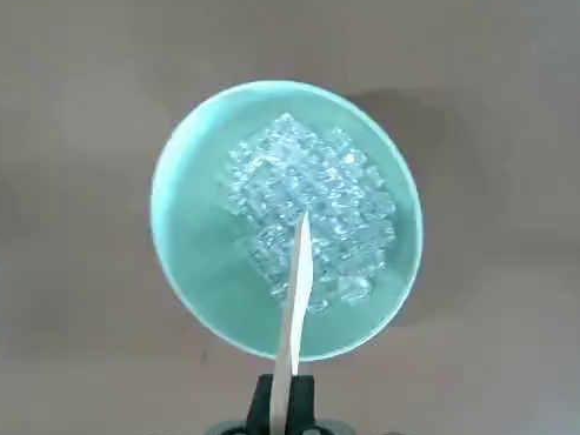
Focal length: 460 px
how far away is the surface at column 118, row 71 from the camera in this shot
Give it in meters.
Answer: Approx. 0.443 metres
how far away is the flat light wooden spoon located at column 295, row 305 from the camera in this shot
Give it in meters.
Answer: Approx. 0.181 metres
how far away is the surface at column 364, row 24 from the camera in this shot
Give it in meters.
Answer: Approx. 0.361 metres
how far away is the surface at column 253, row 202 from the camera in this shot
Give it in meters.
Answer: Approx. 0.381 metres
